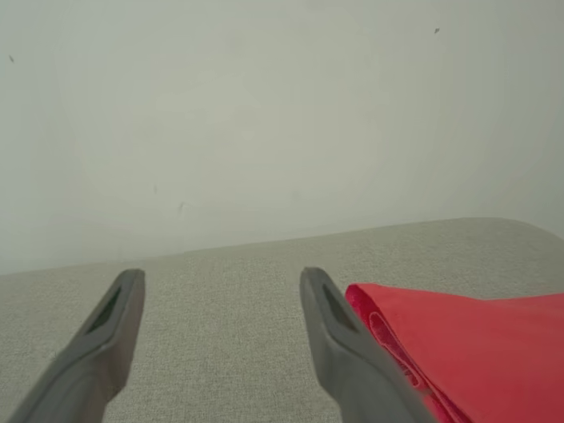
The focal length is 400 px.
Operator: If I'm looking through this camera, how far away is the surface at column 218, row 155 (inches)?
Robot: 22.4 in or so.
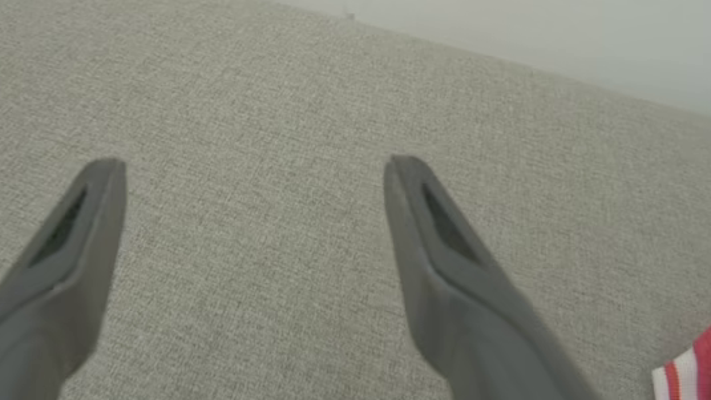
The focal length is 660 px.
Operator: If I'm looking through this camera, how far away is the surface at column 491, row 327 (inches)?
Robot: 3.2 in or so.
